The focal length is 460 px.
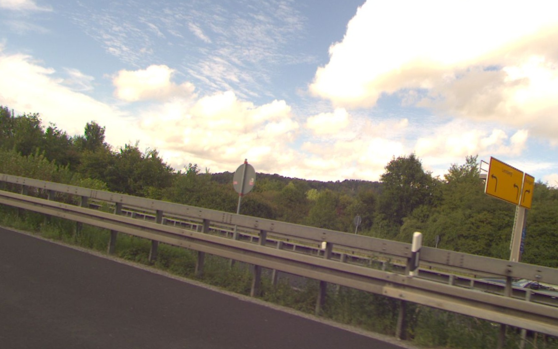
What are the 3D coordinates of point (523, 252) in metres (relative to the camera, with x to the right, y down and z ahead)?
(19.31, 5.88, 34.17)

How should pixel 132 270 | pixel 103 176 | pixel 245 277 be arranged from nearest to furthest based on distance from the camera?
pixel 132 270, pixel 245 277, pixel 103 176

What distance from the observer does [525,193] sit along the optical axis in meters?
33.3

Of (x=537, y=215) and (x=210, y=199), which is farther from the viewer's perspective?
(x=537, y=215)

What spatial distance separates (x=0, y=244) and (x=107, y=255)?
1.81 meters

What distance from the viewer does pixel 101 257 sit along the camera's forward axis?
8999 mm

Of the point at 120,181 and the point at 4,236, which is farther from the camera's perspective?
the point at 120,181

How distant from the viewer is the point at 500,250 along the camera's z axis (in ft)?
128

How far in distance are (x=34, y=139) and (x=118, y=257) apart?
73313 millimetres

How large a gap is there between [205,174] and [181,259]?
33.7 metres

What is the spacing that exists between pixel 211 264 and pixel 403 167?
45.4 meters

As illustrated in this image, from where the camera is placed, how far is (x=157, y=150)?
47236mm

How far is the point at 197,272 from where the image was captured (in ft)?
28.1

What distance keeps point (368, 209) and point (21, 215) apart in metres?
48.3

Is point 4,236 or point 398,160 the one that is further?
point 398,160

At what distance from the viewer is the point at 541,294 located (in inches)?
288

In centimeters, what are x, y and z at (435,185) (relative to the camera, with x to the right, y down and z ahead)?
(1821, 117, 5161)

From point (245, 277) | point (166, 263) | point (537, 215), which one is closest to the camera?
point (166, 263)

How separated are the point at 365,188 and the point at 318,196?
6378 millimetres

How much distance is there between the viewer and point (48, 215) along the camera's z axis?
38.2ft

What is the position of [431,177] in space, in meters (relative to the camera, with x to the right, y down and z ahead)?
(17.46, 0.28, 51.06)

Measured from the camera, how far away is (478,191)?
48.8 metres

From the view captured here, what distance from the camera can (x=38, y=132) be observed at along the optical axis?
72.5m
